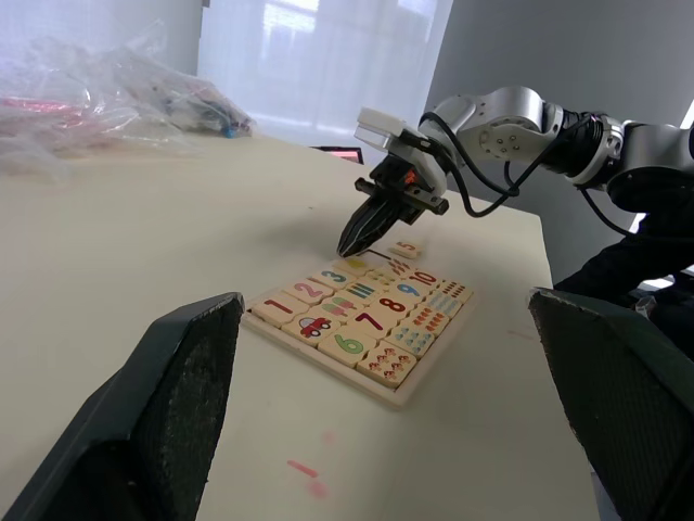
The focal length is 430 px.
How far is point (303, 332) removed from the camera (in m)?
0.276

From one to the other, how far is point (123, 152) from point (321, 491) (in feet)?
1.715

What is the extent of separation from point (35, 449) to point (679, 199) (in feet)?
1.693

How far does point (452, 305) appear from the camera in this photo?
36.1 centimetres

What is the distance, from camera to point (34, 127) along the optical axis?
0.443 m

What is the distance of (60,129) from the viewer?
468 mm

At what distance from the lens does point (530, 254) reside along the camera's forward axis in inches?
22.06

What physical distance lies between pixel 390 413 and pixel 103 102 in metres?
0.537

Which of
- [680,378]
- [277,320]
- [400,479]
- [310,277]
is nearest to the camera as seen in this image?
[680,378]

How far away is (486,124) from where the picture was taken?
0.393 metres

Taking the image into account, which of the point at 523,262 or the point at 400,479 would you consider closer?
the point at 400,479

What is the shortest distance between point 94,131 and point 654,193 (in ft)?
2.017

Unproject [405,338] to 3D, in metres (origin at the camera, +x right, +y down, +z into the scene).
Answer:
(0.040, 0.054, 0.296)

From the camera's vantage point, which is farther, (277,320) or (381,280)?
(381,280)

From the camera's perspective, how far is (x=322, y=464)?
19.1 cm

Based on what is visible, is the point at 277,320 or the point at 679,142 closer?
the point at 277,320

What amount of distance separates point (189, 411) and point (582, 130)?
17.00 inches

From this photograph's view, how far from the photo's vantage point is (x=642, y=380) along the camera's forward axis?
0.212ft

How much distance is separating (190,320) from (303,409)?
6.30 inches

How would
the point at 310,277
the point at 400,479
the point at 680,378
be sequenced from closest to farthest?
1. the point at 680,378
2. the point at 400,479
3. the point at 310,277

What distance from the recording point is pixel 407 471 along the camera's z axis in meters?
0.198

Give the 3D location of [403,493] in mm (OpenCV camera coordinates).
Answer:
(25, 103, 187)

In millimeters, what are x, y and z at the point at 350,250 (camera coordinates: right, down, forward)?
(4, -9, 398)
